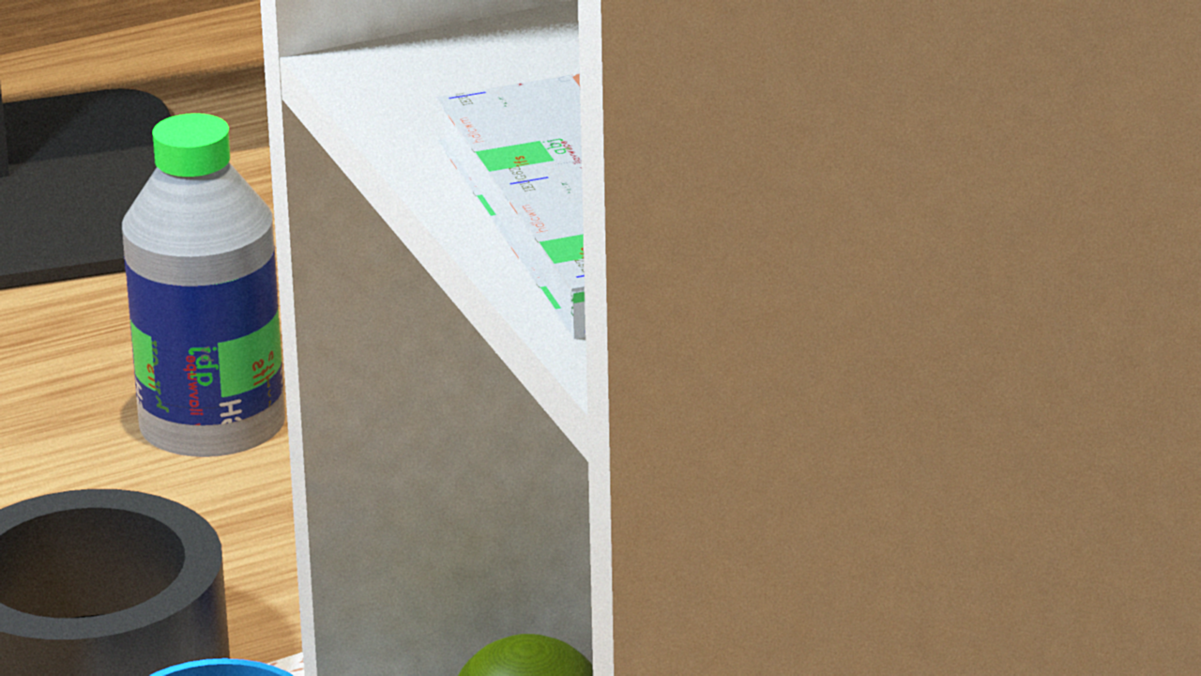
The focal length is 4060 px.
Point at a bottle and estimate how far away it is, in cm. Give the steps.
Pixel: (203, 298)
Endpoints: (189, 113), (214, 455)
Size in the image = √((214 - 189)² + (455 - 113)²) = 343 px
Physical size ≈ 14.1 cm
Depth = focal length × physical size / size in the image = 4060 × 14.1 / 343 = 166.9 cm
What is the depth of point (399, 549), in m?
1.429
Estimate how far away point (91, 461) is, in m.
1.657
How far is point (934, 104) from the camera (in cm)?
109.8
